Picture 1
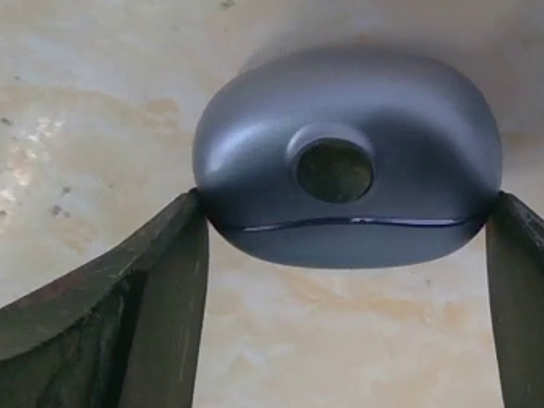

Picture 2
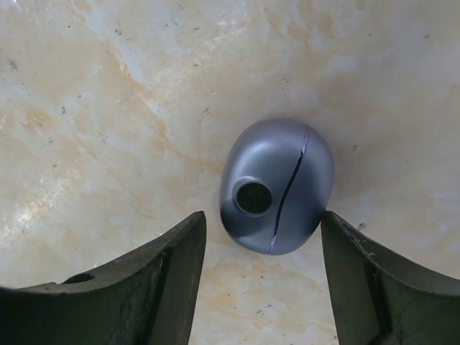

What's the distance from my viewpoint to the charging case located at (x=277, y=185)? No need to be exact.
5 inches from the camera.
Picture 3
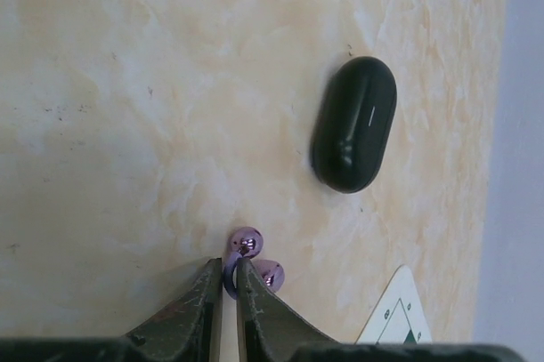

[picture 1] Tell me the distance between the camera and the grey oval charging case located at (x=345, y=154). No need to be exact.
About 5 inches.
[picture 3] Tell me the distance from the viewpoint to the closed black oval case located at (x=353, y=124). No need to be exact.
It's roughly 7 inches from the lens.
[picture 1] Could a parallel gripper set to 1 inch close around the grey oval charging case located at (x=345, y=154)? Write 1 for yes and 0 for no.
0
